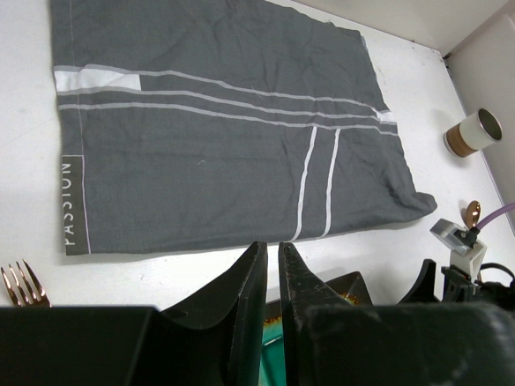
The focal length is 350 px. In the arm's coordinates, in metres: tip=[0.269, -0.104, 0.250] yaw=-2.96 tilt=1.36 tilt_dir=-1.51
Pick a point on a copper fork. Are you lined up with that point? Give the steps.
Copper fork: pixel (30, 298)
Spot straight below the gripper: (166, 317)
Gap right in the picture ≈ -0.114 m
Gap up in the picture ≈ 0.008 m
Picture right, in the arm's axes = (cos(yaw), sin(yaw)) = (cos(-2.96), sin(-2.96)) = (-0.984, -0.181)
Picture up, in the arm's axes = (-sin(yaw), cos(yaw)) = (0.181, -0.984)
Move = gap right · picture right + gap up · picture up = -0.114 · (-0.984, -0.181) + 0.008 · (0.181, -0.984) = (0.114, 0.013) m
Target = tip + move = (0.269, -0.104) + (0.114, 0.013) = (0.383, -0.091) m
Length of the move = √(0.114² + 0.013²) = 0.115 m
Lined up (within 0.02 m)? 0.115 ≥ 0.02, so no
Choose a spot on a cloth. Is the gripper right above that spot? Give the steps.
Cloth: pixel (227, 121)
Spot straight below the gripper: (166, 317)
Gap right in the picture ≈ 0.043 m
Gap up in the picture ≈ 0.249 m
Picture right, in the arm's axes = (cos(yaw), sin(yaw)) = (cos(-2.96), sin(-2.96)) = (-0.984, -0.181)
Picture up, in the arm's axes = (-sin(yaw), cos(yaw)) = (0.181, -0.984)
Move = gap right · picture right + gap up · picture up = 0.043 · (-0.984, -0.181) + 0.249 · (0.181, -0.984) = (0.003, -0.253) m
Target = tip + move = (0.269, -0.104) + (0.003, -0.253) = (0.272, -0.357) m
Length of the move = √(0.003² + (-0.253)²) = 0.253 m
Lined up (within 0.02 m)? 0.253 ≥ 0.02, so no
